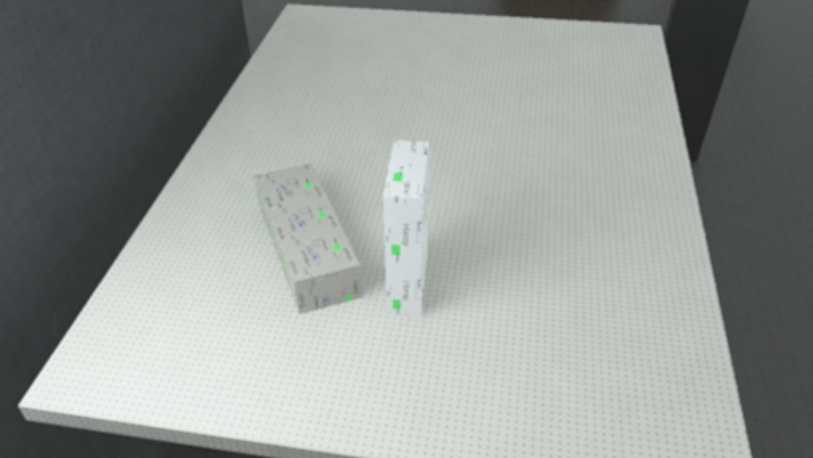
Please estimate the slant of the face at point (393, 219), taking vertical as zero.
0°.
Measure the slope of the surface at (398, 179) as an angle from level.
0°.
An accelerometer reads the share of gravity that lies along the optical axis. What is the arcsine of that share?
40°.
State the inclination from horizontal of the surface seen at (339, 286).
90°.
